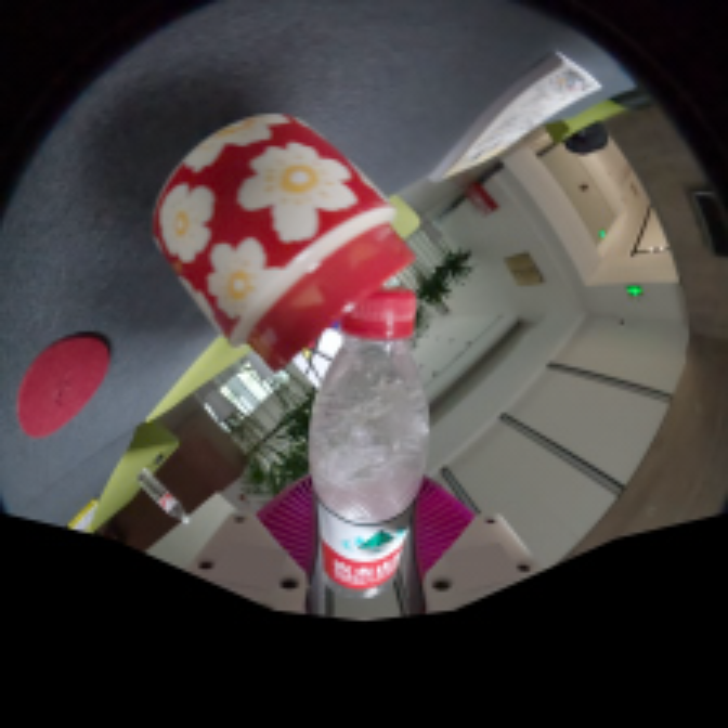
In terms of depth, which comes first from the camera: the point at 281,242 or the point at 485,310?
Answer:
point at 281,242
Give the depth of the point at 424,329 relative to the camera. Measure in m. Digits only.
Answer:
6.99
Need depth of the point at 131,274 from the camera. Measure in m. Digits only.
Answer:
0.10
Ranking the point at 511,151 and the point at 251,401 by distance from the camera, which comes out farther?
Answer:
point at 251,401
